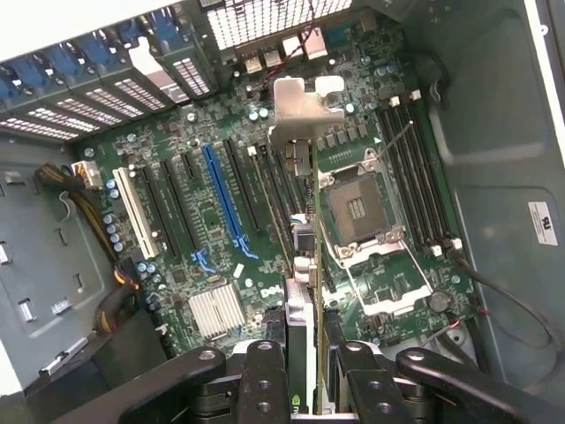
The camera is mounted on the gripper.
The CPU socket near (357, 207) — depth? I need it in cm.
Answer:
33 cm
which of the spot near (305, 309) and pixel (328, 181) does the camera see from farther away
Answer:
pixel (328, 181)
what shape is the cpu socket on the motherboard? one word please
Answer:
square
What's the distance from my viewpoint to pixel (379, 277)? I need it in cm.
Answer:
34 cm
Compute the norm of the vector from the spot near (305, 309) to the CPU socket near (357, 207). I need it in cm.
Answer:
21 cm
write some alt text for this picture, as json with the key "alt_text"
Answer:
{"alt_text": "a black gripper holding a card with a metal bracket above a green motherboard inside an open computer case"}
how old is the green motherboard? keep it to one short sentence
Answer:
i can't tell its age from the photo.
